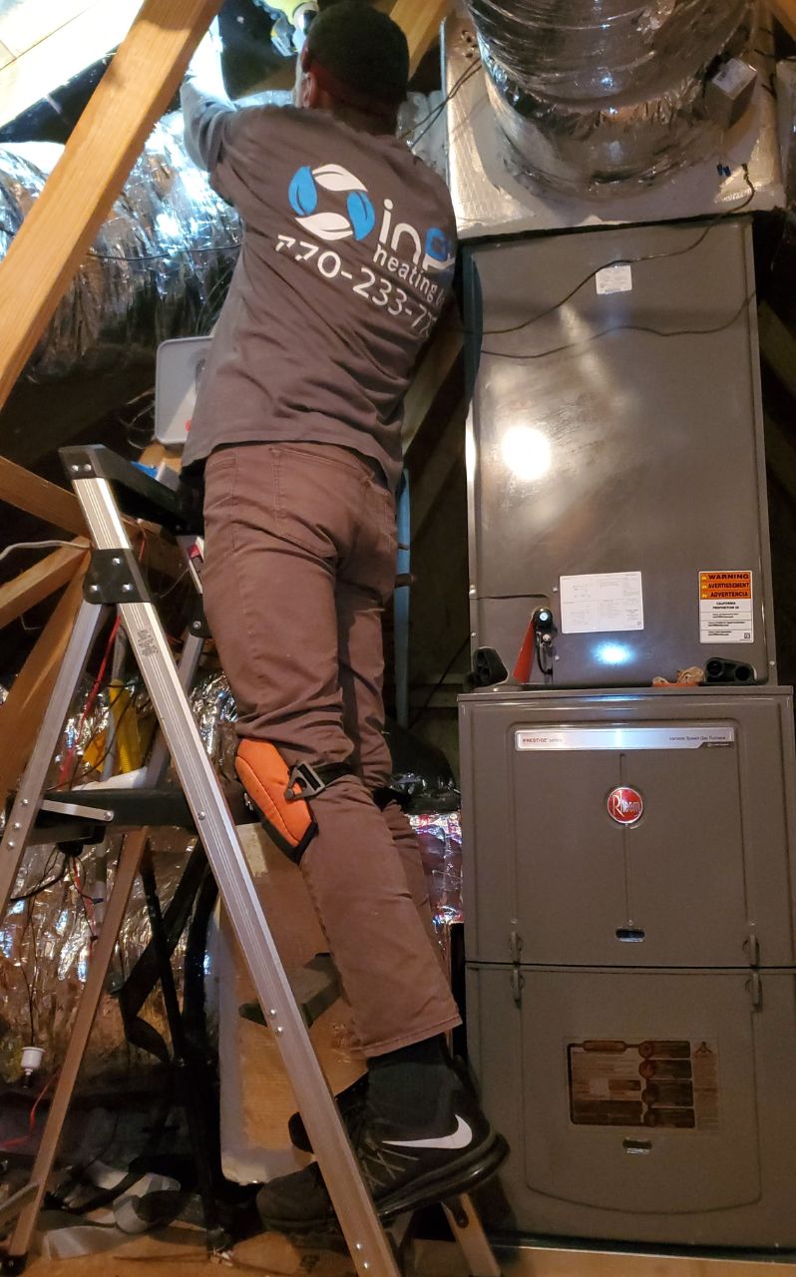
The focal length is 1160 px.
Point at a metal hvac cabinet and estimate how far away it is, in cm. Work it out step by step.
Pixel: (618, 452)
Opposite edges: (603, 230), (633, 686)
Size in the image = √((633 - 603)² + (686 - 230)²) = 457 px
Real size ≈ 86.3 cm
Depth = focal length × real size / size in the image = 1160 × 86.3 / 457 = 219.1 cm
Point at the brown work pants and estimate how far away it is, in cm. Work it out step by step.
Pixel: (326, 703)
Opposite edges: (269, 443), (403, 1041)
Size in the image = √((403 - 269)² + (1041 - 443)²) = 613 px
Real size ≈ 87.6 cm
Depth = focal length × real size / size in the image = 1160 × 87.6 / 613 = 165.8 cm
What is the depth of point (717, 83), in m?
2.143
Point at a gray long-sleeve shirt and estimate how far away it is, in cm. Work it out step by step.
Pixel: (317, 278)
Opposite edges: (313, 114), (324, 439)
Size in the image = √((324 - 313)² + (439 - 114)²) = 325 px
Real size ≈ 51.9 cm
Depth = focal length × real size / size in the image = 1160 × 51.9 / 325 = 185.2 cm
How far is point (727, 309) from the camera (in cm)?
219.0
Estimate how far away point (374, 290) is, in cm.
187.7
